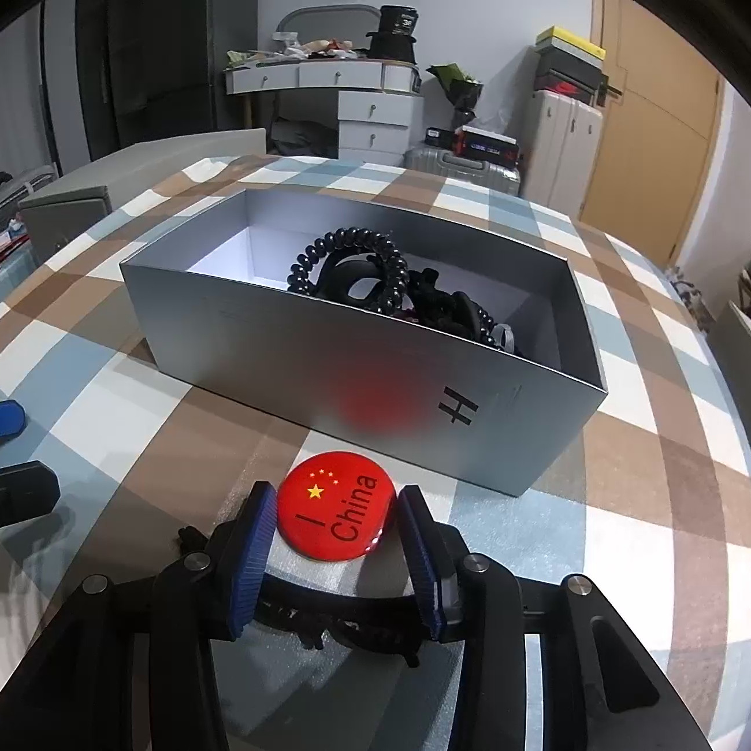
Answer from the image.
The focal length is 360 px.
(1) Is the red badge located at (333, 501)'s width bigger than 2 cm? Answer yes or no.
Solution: yes
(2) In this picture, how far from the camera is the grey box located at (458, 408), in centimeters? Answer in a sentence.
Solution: The estimated depth of the grey box located at (458, 408) from the camera is 10.6 cm.
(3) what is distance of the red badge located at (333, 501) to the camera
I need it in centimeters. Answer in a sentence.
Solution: Seen from the camera, the red badge located at (333, 501) lies at a depth of 11.8 cm.
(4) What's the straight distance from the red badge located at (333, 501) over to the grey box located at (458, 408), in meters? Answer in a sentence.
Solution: distance from the red badge located at (333, 501) to the grey box located at (458, 408) is roughly 0.052 m
